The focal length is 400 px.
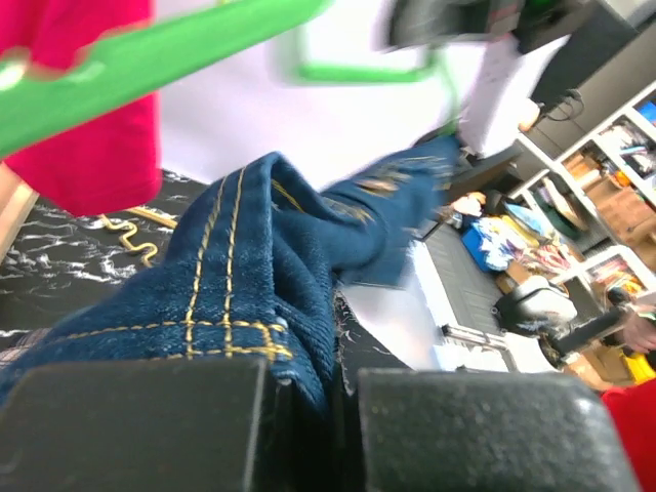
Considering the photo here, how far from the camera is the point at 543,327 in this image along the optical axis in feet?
9.26

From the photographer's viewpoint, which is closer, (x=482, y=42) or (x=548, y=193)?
(x=482, y=42)

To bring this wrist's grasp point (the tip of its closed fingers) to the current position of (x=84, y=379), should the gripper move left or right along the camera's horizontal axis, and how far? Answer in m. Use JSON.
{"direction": "left", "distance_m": 0.018}

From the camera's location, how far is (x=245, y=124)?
2.588 feet

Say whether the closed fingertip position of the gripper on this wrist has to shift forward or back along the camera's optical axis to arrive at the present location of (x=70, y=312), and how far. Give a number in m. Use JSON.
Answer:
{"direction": "forward", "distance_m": 0.363}

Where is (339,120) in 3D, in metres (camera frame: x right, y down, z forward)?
(0.021, -0.267, 0.824)

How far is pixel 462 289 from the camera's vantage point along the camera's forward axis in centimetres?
296.4

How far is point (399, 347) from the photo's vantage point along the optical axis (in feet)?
0.29

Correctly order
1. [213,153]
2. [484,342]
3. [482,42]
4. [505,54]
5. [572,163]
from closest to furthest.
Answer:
1. [482,42]
2. [505,54]
3. [213,153]
4. [484,342]
5. [572,163]

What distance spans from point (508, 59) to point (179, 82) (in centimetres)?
54.4

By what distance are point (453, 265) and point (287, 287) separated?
3.12 metres

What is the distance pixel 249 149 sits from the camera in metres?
0.84

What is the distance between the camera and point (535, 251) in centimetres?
319.7

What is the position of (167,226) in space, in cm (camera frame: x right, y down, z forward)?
(-27.9, -4.1, 68.7)

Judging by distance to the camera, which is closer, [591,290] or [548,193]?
[591,290]

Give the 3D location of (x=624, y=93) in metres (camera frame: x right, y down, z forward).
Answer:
(2.763, -1.460, 3.697)

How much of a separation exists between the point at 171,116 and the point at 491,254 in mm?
3012

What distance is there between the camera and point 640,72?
3650 mm

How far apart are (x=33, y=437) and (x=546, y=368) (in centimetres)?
124.2

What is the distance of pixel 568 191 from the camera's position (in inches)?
144.35

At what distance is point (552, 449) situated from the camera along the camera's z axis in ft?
0.10

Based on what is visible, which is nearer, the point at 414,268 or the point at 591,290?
the point at 414,268

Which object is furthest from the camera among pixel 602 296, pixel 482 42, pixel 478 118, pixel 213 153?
pixel 602 296

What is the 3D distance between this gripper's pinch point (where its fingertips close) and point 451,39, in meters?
0.19

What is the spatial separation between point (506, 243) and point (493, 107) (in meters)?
3.13

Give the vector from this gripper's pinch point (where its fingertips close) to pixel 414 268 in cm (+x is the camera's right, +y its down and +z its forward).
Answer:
(23.8, 3.1, 96.1)

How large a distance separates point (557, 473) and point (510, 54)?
447 millimetres
